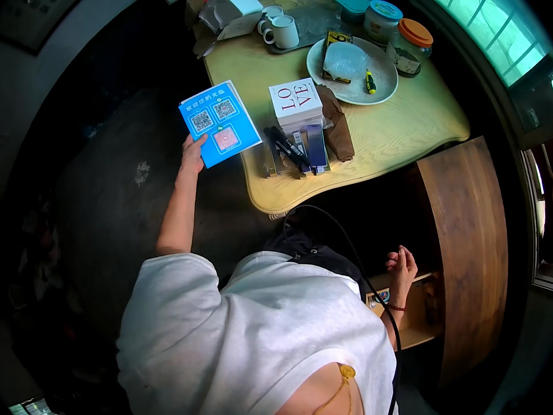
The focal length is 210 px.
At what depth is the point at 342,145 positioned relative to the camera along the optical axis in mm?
546

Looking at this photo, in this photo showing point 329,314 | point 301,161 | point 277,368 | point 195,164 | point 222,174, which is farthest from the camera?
point 222,174

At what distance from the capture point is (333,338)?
0.201 metres

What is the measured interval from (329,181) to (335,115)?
7.70 inches

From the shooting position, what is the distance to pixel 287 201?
0.600 meters

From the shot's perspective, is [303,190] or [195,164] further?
[303,190]

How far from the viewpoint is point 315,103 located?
0.453 meters

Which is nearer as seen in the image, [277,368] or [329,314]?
[277,368]

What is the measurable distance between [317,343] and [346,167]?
1.597ft

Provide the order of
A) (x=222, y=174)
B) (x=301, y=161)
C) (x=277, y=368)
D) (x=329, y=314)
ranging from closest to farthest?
(x=277, y=368), (x=329, y=314), (x=301, y=161), (x=222, y=174)

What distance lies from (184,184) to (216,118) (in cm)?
19.7

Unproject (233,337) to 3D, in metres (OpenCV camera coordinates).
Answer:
(-0.033, 0.106, 0.148)

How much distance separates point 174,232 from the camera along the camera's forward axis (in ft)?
1.222

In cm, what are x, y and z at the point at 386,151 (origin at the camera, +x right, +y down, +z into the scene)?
(33.1, -16.3, 55.9)

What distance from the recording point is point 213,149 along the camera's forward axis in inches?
19.54

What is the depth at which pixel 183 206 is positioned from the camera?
409mm

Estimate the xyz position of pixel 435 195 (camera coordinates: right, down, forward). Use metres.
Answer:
(0.419, -0.029, 0.444)

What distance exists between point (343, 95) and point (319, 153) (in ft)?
0.771

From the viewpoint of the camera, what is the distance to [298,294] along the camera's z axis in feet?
0.748

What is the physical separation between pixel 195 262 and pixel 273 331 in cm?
14.6

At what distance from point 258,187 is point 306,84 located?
31.8cm

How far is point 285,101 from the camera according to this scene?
0.466 metres

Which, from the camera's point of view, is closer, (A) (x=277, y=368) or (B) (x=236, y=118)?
(A) (x=277, y=368)
